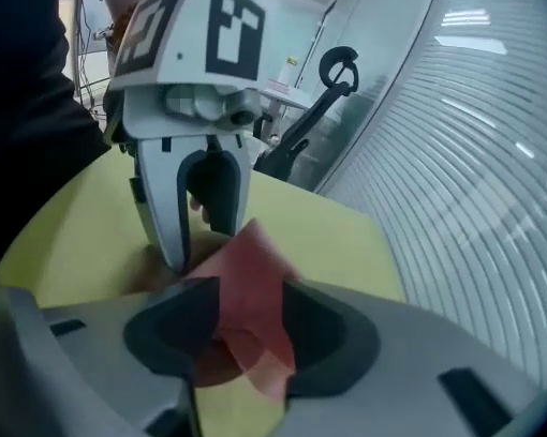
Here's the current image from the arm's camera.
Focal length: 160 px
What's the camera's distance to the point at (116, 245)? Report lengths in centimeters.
13.3
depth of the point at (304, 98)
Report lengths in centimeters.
110.0
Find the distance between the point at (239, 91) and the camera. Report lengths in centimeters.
9.5
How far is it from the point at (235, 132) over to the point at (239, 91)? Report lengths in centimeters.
3.8
